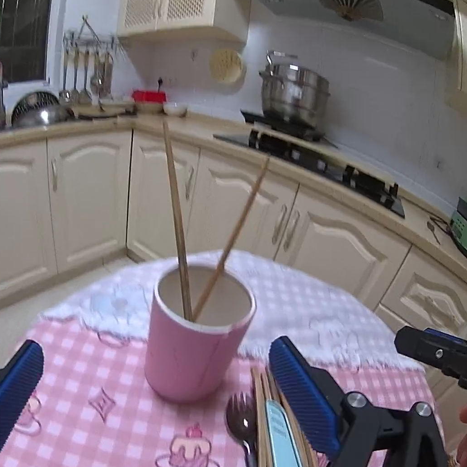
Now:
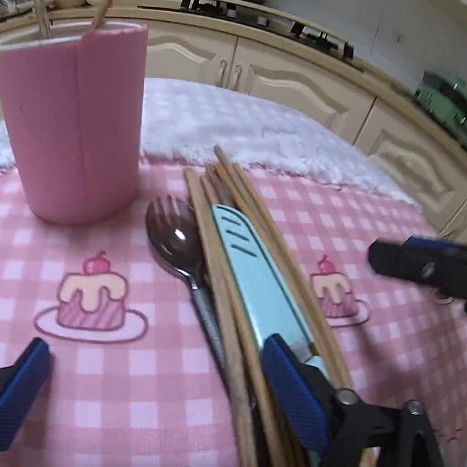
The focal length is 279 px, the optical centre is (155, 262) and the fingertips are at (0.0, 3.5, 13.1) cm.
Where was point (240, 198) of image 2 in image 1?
[283, 395]
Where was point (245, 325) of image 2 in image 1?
out of view
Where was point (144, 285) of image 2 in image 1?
[220, 447]
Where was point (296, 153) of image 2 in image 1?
[331, 343]
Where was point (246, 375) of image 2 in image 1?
out of view
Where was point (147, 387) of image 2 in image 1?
out of view
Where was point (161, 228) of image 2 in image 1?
[234, 414]
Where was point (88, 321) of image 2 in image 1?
[187, 465]
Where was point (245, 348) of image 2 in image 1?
out of view
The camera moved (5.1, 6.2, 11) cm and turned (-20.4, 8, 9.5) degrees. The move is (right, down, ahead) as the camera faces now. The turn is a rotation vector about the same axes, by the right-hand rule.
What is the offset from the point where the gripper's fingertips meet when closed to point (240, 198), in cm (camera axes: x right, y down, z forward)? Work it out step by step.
Same point in image 1: (283, 395)
Lens distortion: too large to triangulate
Depth by eye ≈ 17.7 cm
Right of the camera ≈ 5.7 cm
Down from the camera ≈ -4.3 cm
Offset = (right, down, depth) - fingertips = (5.7, -4.3, 17.7) - (0.0, 3.5, 13.1) = (5.7, -7.8, 4.6) cm
Between the fingers? no
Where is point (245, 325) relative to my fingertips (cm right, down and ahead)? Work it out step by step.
Same point in image 1: out of view, so can't triangulate
Depth by eye ≈ 12.4 cm
Right of the camera ≈ 4.2 cm
Down from the camera ≈ 3.0 cm
Offset = (right, down, depth) - fingertips = (4.2, 3.0, 12.4) - (0.0, 3.5, 13.1) = (4.2, -0.5, -0.7) cm
Between the fingers? maybe
